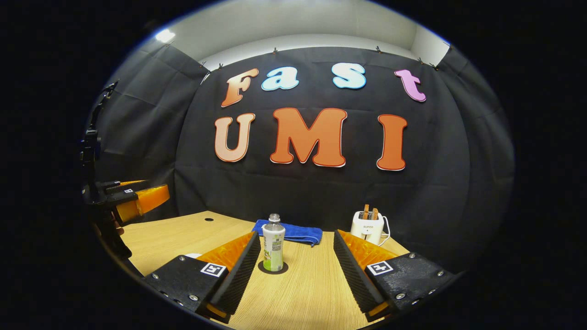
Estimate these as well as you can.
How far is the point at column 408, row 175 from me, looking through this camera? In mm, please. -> 437 mm
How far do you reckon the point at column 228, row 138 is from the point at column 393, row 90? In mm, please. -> 808 mm
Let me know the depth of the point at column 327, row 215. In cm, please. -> 51.8 cm
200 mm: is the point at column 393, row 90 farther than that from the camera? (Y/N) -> Y
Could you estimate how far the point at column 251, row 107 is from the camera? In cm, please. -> 59.9 cm
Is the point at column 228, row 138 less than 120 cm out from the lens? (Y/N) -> Y
